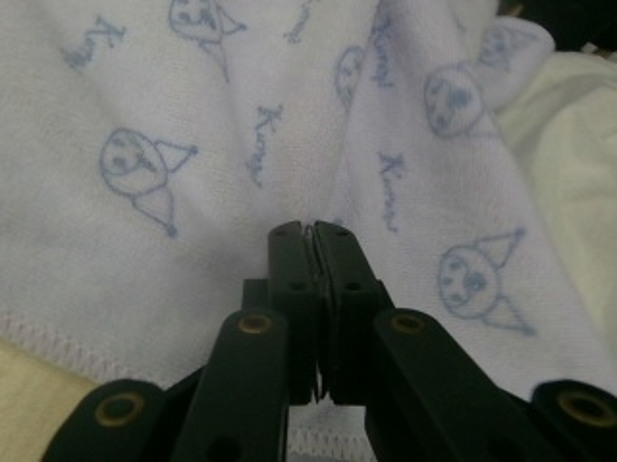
Question: Work out how far the point at (155, 272) is from the camera's viewpoint. I need it in mm. No need to be exact. Tell me briefly.
Answer: Estimated at 102 mm.

Question: Depth reading at the point at (457, 208) in mm? No need to be exact. Tell me briefly.
Answer: Close to 151 mm.

Question: I'd like to know which is nearer the camera: the point at (124, 437) or the point at (542, 258). Answer in a sentence.
Answer: I'd say the point at (124, 437).

